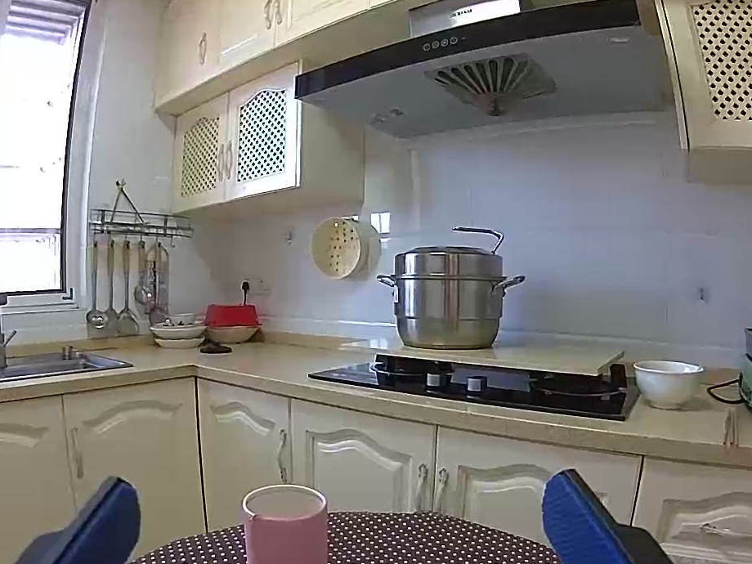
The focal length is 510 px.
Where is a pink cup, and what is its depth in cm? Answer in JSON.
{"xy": [286, 521], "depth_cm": 41.8}
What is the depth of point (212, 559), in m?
0.523
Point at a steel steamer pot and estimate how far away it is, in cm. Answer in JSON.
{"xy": [449, 292], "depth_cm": 114.8}
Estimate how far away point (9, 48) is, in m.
1.388
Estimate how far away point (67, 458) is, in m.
1.119
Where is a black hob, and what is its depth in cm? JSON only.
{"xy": [608, 395], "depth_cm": 95.1}
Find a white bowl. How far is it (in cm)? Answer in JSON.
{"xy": [667, 384], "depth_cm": 80.6}
